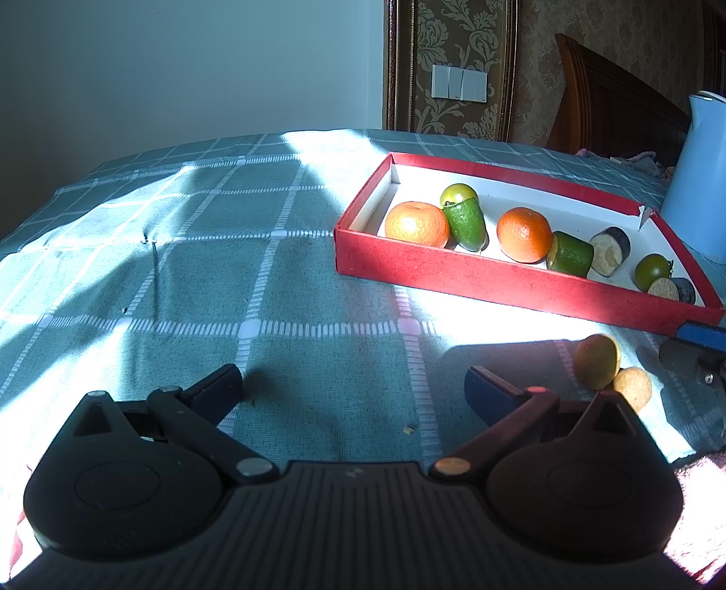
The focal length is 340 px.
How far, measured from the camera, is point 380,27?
624 mm

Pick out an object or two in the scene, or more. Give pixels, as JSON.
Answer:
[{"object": "tall pale blue plastic jug", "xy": [699, 182]}]

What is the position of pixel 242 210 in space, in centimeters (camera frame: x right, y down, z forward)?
(-10.6, -7.3, 30.6)

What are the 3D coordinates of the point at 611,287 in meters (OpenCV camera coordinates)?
(0.158, 0.000, 0.163)

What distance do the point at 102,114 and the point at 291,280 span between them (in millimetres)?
813

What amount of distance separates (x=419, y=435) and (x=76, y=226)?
426 mm

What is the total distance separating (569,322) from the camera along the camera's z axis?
0.616 feet

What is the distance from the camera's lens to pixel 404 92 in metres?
0.720

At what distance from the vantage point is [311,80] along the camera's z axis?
2.312ft

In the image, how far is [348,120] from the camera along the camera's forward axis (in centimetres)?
78.9

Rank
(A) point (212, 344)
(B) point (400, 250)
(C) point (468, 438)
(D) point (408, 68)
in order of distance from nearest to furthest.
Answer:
(C) point (468, 438) → (A) point (212, 344) → (B) point (400, 250) → (D) point (408, 68)

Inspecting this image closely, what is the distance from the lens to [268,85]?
2.259 feet

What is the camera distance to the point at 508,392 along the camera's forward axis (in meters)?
0.100

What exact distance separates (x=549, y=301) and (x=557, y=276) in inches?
0.83

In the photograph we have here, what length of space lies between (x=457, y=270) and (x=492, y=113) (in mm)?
858

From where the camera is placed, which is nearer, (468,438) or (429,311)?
(468,438)

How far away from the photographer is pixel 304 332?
18.4cm

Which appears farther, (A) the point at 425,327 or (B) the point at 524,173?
(B) the point at 524,173
